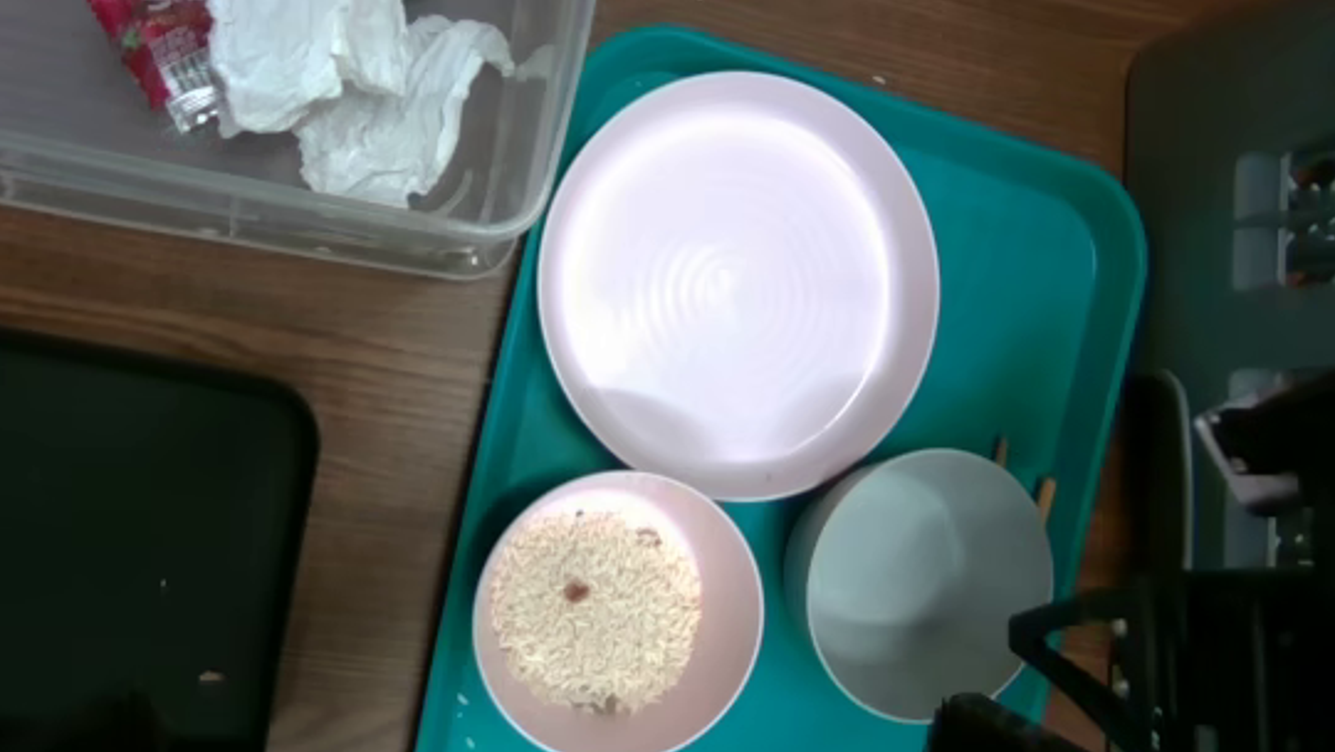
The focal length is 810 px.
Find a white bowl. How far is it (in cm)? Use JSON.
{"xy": [621, 738], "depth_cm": 34.0}
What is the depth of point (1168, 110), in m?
0.390
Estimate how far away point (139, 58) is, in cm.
28.4
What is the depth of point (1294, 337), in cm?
34.4
